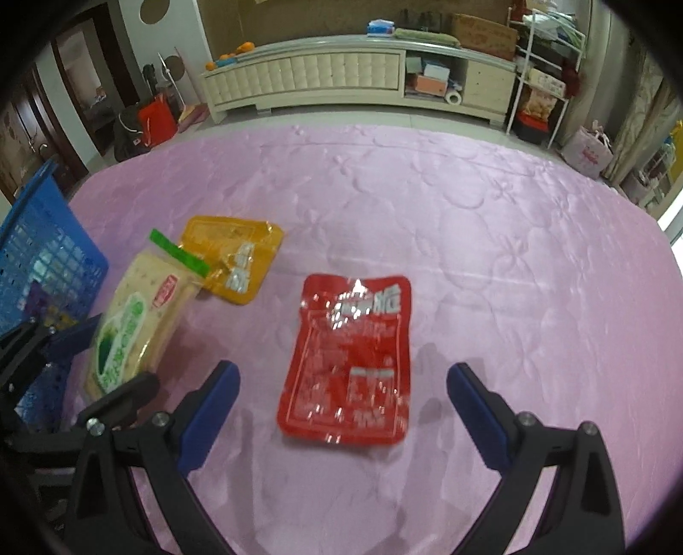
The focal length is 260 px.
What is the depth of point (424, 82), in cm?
93.9
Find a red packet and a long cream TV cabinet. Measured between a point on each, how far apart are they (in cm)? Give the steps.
Red packet: at (350, 363), depth ≈ 12.9 cm
Long cream TV cabinet: at (341, 81), depth ≈ 99.8 cm
Offset in the image plane ≈ 107.8 cm
Depth offset = 99.8 − 12.9 = 86.9 cm
Distance = √(offset in the image plane² + depth offset²) = √(107.8² + 86.9²) = 138.5 cm
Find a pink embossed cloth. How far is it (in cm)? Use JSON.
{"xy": [427, 205], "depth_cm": 18.7}
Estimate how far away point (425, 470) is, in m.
0.105
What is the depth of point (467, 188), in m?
0.195
